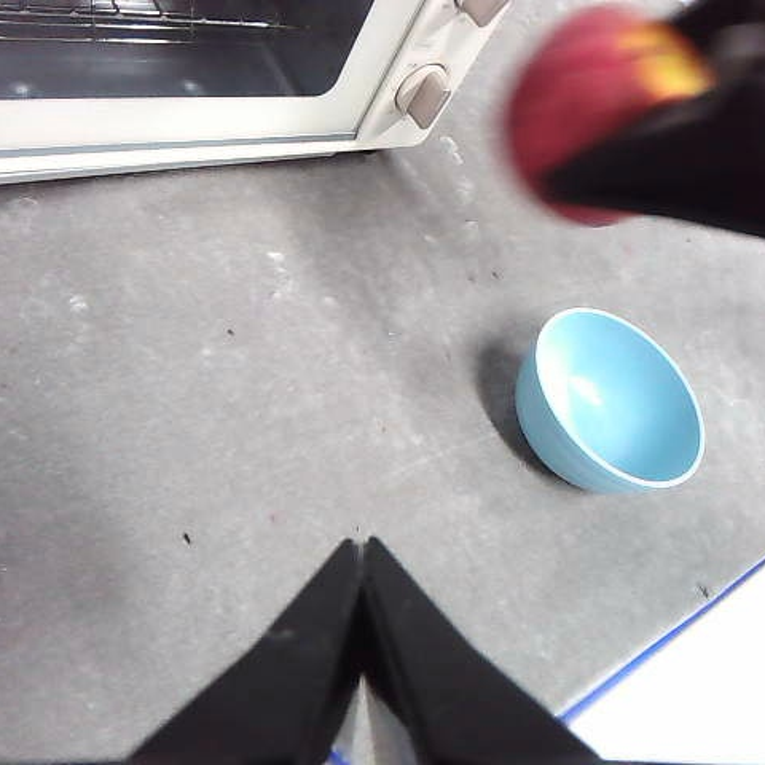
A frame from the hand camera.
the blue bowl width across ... 11.6 centimeters
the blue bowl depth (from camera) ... 49.1 centimeters
